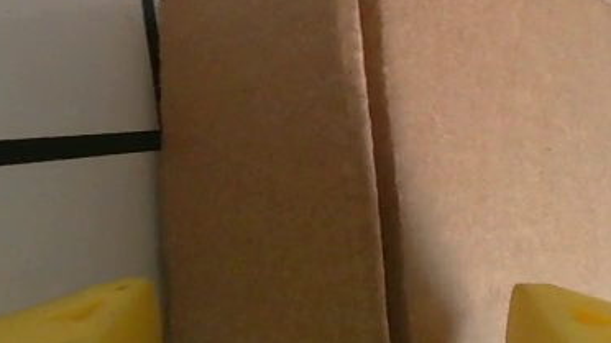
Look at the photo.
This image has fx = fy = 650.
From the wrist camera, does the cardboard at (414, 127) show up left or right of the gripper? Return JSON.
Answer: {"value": "right"}
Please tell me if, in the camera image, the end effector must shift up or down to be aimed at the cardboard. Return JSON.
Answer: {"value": "up"}
